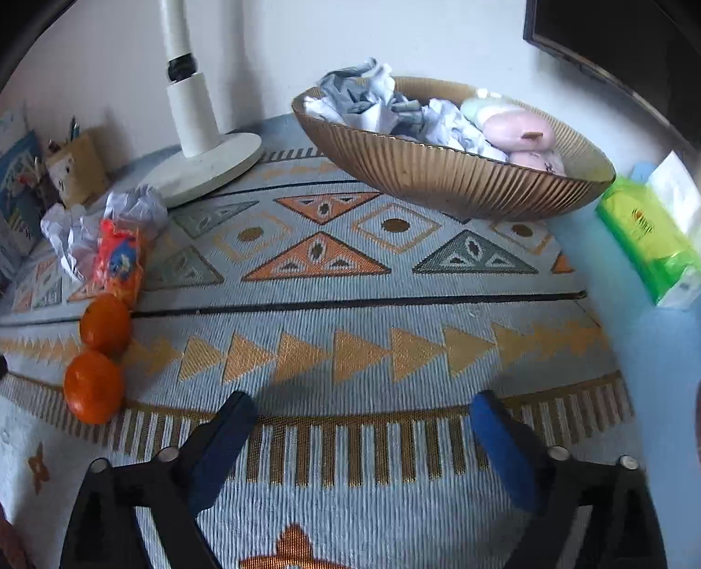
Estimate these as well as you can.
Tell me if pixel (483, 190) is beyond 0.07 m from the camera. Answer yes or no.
yes
